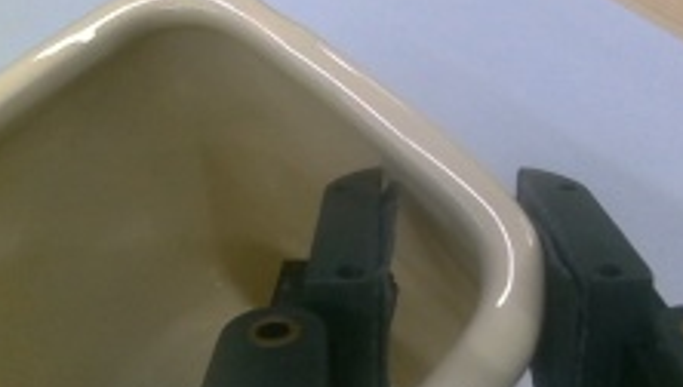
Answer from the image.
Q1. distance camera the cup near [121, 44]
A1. 89 millimetres

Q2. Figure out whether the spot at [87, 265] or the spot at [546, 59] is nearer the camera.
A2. The spot at [87, 265]

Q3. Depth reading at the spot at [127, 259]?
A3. 132 millimetres

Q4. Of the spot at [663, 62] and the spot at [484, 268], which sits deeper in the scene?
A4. The spot at [663, 62]

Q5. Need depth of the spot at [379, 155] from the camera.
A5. 80 millimetres

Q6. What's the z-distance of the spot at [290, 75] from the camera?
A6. 84 millimetres

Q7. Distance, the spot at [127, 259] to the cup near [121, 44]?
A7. 55 millimetres

